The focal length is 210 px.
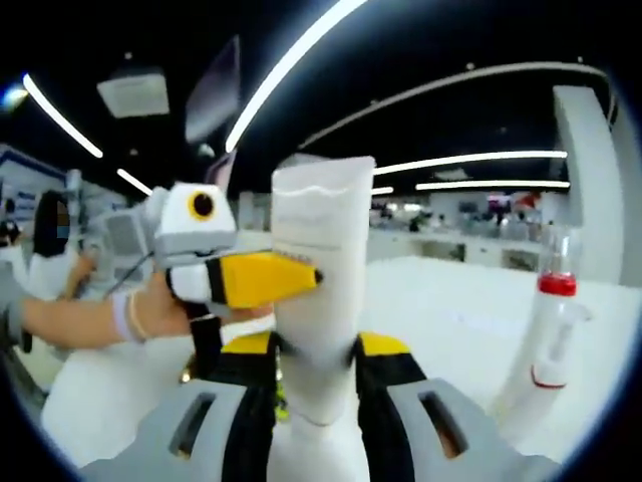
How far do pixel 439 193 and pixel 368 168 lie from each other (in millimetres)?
5215

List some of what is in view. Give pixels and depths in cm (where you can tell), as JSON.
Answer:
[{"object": "pump bottle", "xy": [547, 336]}, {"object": "worktop", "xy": [442, 321], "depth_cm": 29.7}]

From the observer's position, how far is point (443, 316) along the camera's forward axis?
0.315 meters

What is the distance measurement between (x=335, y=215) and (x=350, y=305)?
39mm

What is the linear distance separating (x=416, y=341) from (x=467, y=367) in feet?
0.290

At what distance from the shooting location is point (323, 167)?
0.080 m

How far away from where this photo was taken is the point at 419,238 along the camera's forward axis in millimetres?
2521

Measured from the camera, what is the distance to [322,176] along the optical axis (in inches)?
3.13

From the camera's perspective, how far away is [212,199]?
0.175 metres

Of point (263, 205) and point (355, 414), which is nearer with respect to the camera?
point (355, 414)

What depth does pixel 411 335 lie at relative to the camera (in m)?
0.269

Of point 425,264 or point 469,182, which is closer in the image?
point 425,264

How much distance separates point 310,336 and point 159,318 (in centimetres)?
16.4

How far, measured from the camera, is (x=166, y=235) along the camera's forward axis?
14.0 cm

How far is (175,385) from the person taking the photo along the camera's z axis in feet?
0.472

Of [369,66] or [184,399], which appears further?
[369,66]

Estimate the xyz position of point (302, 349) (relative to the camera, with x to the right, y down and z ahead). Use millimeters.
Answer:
(-8, 54, 95)

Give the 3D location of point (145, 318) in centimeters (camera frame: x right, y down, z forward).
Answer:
(-17.5, 7.9, 15.3)
